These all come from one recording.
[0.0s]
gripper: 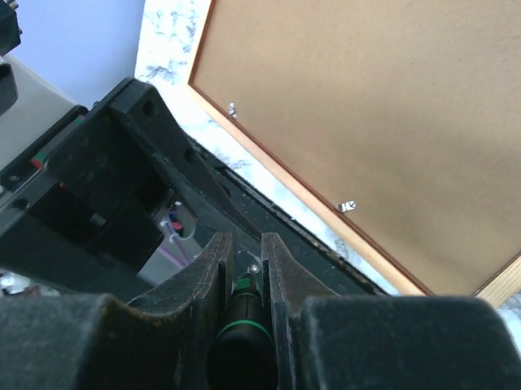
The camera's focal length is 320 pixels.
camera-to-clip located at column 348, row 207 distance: 29.7 centimeters
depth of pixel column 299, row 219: 35.3 centimeters
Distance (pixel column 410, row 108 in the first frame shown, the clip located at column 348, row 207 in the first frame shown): 10.0 centimeters
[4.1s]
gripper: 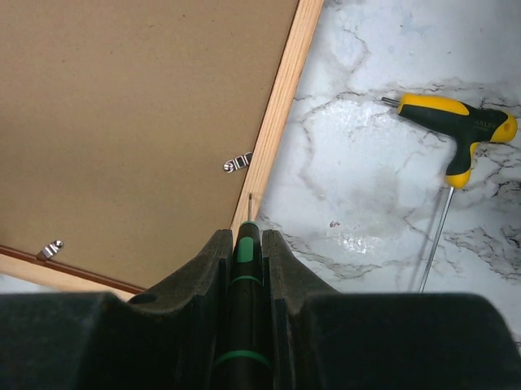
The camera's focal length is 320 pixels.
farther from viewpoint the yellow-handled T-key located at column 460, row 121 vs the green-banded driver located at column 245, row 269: The yellow-handled T-key
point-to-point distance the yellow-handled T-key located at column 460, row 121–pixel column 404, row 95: 3.9 centimeters
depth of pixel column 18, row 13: 20.6 centimeters
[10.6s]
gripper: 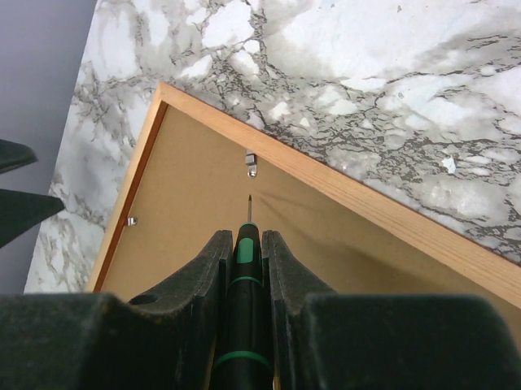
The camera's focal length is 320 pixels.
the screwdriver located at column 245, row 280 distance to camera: 11.1 centimeters
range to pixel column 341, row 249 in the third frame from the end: 32.0 centimeters
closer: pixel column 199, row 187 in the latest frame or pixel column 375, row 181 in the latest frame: Pixel column 375, row 181 in the latest frame
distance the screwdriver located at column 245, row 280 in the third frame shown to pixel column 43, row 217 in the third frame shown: 28.5 centimeters
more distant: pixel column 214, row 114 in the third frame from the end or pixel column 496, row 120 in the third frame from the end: Pixel column 214, row 114 in the third frame from the end
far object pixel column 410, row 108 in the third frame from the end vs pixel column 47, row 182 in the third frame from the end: Pixel column 410, row 108 in the third frame from the end
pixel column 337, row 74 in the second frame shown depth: 21.4 centimeters
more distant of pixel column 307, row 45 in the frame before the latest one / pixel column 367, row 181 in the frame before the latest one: Pixel column 367, row 181 in the frame before the latest one
